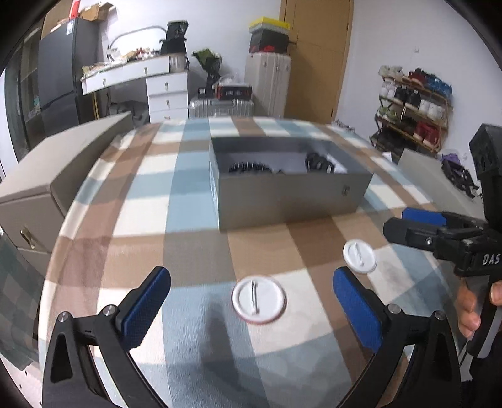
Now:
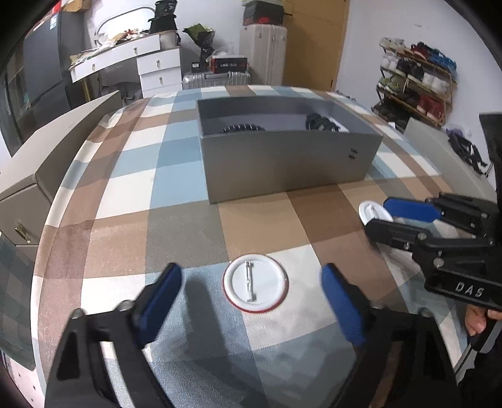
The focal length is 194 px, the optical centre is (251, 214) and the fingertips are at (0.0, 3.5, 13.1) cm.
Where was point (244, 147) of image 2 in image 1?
[253, 187]
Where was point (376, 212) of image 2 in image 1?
[359, 250]
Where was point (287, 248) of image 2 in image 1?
[286, 271]
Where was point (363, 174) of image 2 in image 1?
[355, 206]
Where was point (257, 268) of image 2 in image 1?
[260, 287]
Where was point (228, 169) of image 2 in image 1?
[238, 204]
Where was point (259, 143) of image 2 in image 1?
[266, 183]
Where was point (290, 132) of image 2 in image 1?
[292, 176]
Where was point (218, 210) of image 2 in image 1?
[227, 237]
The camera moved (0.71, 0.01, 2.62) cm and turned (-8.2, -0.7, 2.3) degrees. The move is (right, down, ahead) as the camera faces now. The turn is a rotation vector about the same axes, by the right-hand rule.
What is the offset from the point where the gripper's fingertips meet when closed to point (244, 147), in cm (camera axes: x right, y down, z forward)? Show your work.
In image 1: (253, 187)
Lens distortion: small
Corrected for the turn = (253, 187) rotated by (8.2, 0.7, -2.3) degrees = (254, 158)
Parallax in y = 158 - 147 = 11 px
Pixels from centre = 158 - 214 = -56 px
Depth = (focal length · move down - pixels from centre · move ahead) / parallax = (194 · 0.01 - (-56) · 2.62) / 11 = (1.94 - (-146.72)) / 11 = 148.66 / 11 = 13.5 cm
Right of the camera ≈ -0.5 cm
Down from the camera ≈ -4.9 cm
From the fingertips = (right, down, depth) - fingertips = (-0.5, -4.9, 13.5) - (0.0, 3.5, 13.1) = (-0.5, -8.4, 0.4) cm
Between the fingers? no
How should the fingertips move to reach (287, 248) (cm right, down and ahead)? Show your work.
In image 1: (286, 271)
Lens distortion: small
Corrected for the turn = (286, 271) rotated by (8.2, 0.7, -2.3) degrees = (289, 241)
Parallax in y = 241 - 248 = -7 px, too small to triangulate
Estimated depth ≈ 14.3 cm
Right of the camera = (x - centre x) · depth / focal length = (287 - 251) · 14.3 / 194 = 2.7 cm
Down from the camera = (y - centre y) · depth / focal length = (248 - 214) · 14.3 / 194 = 2.5 cm
From the fingertips = (right, down, depth) - fingertips = (2.7, 2.5, 14.3) - (0.0, 3.5, 13.1) = (2.7, -1.0, 1.2) cm
Between the fingers? maybe
